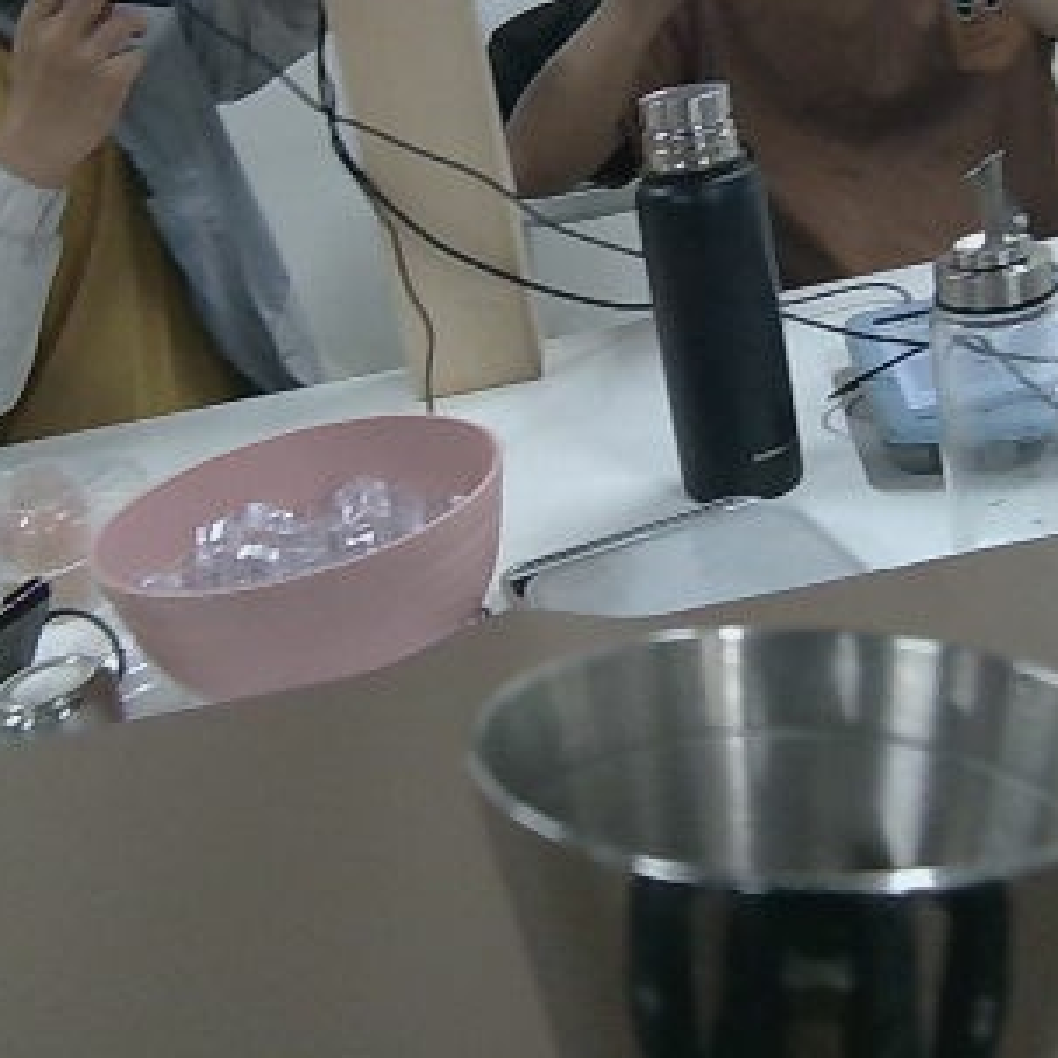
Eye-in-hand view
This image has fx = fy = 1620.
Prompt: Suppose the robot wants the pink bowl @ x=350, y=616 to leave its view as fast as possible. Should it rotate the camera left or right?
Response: Right

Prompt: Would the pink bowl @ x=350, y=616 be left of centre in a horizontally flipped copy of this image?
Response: No

